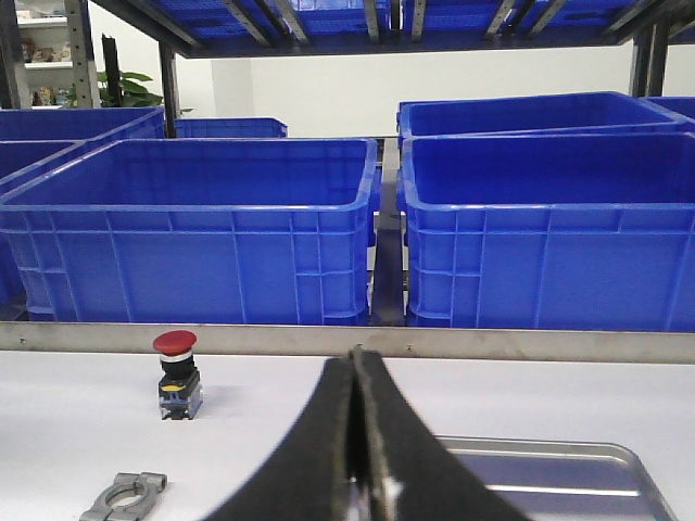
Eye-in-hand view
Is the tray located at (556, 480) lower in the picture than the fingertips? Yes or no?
Yes
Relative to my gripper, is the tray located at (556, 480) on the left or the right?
right
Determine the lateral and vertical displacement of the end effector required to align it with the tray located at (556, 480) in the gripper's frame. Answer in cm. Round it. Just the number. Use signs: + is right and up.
(16, -24)
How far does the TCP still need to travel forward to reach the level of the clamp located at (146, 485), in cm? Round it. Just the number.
22
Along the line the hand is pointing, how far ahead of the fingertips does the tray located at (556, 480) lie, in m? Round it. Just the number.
0.22
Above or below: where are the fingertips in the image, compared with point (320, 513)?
Above
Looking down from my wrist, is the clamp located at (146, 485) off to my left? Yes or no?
Yes
